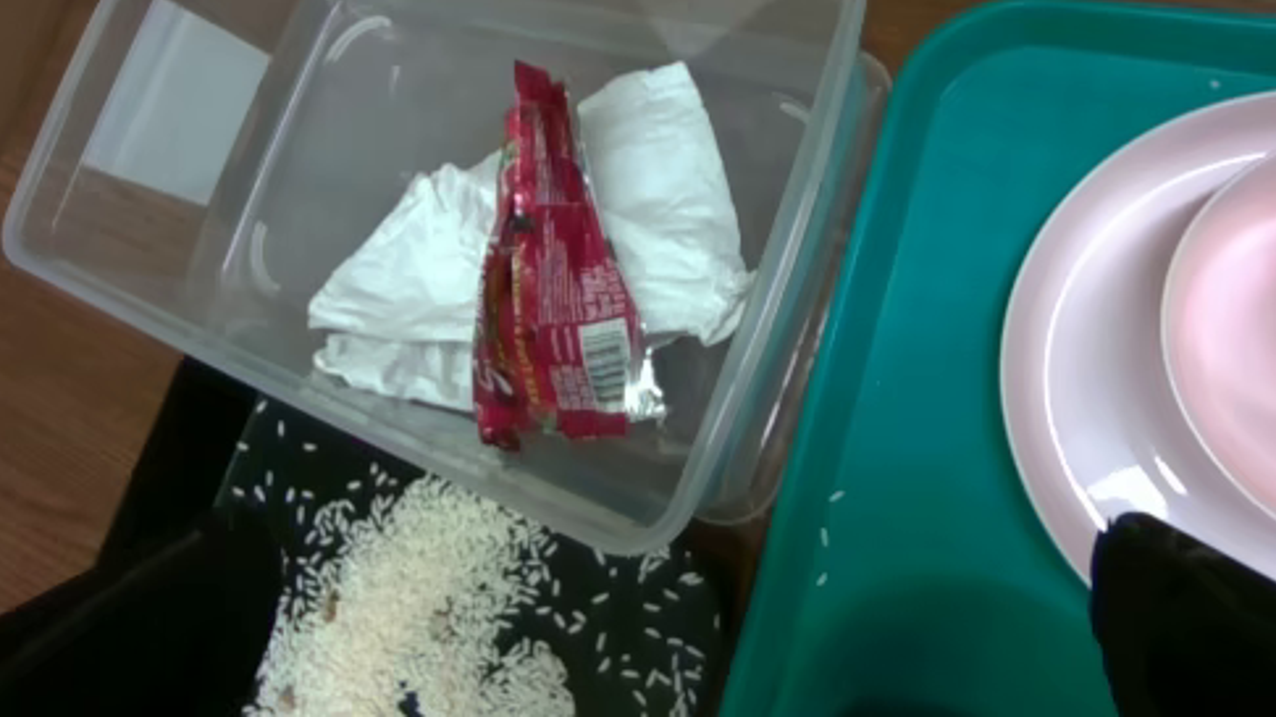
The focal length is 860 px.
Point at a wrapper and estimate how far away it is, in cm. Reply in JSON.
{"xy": [552, 271], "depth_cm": 30.4}
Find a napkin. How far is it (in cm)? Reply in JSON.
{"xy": [673, 193], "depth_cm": 33.1}
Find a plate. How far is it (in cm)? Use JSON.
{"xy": [1083, 405], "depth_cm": 28.0}
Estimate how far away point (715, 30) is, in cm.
34.7
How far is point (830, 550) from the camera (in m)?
0.302
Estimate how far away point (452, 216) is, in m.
0.324
